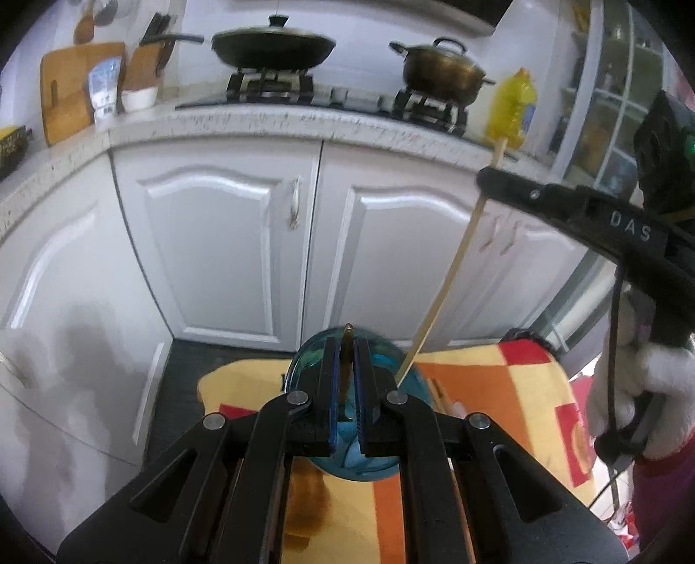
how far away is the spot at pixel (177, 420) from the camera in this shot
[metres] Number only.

0.612

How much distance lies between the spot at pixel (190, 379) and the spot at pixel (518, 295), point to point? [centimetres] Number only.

110.9

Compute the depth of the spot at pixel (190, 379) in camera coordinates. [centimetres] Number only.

72.1

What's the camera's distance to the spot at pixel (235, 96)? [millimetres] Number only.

473

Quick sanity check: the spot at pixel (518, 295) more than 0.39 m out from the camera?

yes

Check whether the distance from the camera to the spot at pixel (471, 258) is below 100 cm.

yes

